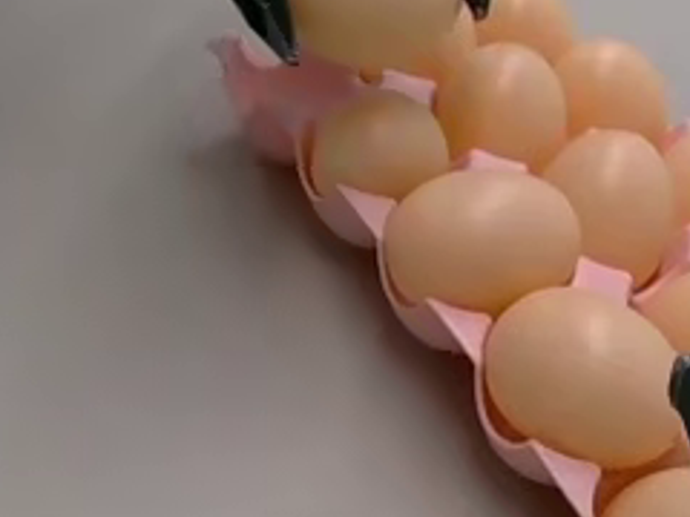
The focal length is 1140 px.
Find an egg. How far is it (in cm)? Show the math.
Location: (576, 369)
Endpoints: (554, 449), (618, 301)
Span in pixels = √((618 − 554)² + (449 − 301)²) = 161 px
Physical span ≈ 3.8 cm
Distance = focal length × physical span / span in pixels = 1140 × 3.8 / 161 = 26.9 cm
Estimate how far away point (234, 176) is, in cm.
34.7
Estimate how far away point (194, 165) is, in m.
0.349
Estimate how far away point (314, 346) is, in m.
0.304
